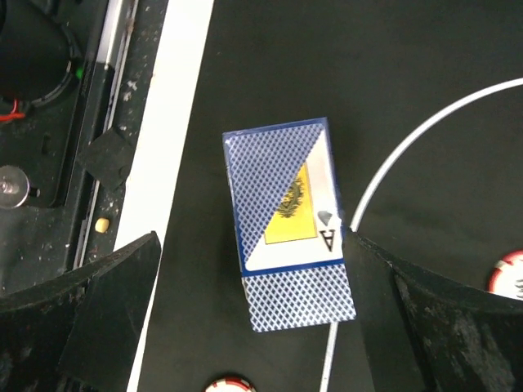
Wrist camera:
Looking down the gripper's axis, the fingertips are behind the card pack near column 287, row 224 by 3.1 cm.
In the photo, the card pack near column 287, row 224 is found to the right of the gripper.
